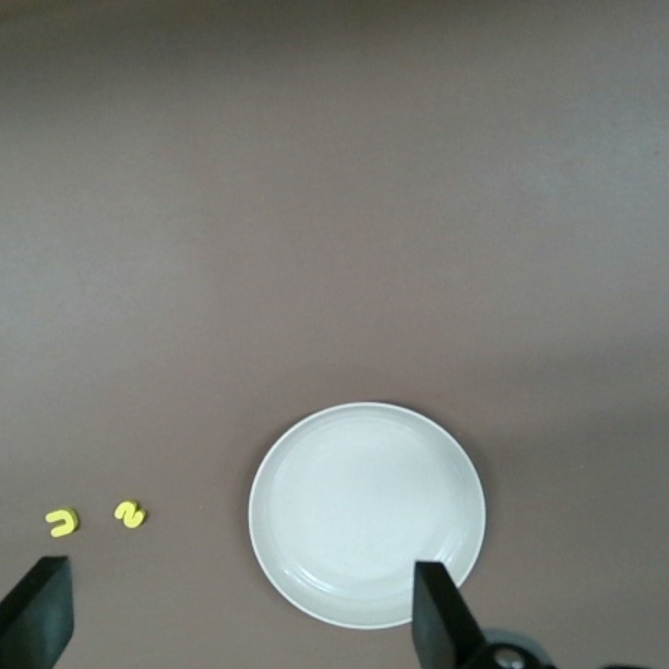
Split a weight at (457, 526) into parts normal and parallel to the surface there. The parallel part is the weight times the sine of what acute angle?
27 deg
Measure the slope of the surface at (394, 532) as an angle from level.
2 deg
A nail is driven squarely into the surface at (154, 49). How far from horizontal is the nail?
90 deg
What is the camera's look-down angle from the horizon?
86 deg
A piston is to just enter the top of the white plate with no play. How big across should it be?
18.7 cm
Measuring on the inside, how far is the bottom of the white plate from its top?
1.5 cm
